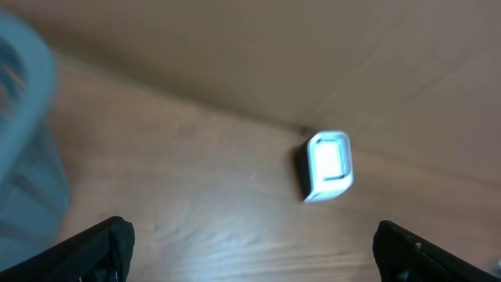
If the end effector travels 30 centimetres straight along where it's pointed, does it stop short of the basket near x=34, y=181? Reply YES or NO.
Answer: NO
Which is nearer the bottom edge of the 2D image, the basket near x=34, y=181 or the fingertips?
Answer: the fingertips
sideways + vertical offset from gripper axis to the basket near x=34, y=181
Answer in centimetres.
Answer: left 21.5 centimetres and down 7.2 centimetres
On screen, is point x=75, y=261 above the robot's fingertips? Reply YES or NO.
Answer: NO
